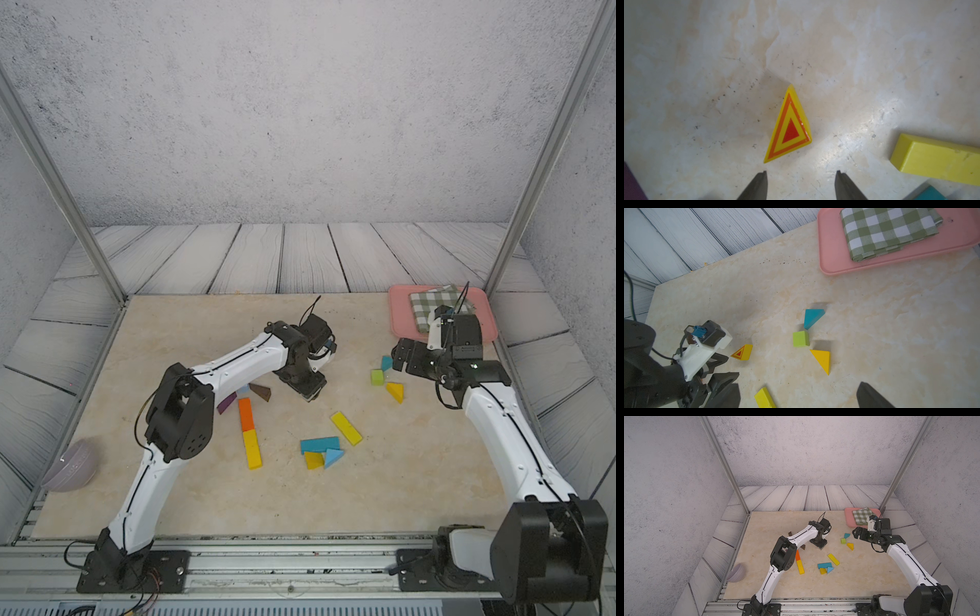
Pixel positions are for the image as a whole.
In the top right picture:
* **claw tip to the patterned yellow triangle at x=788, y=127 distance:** 3.8 cm
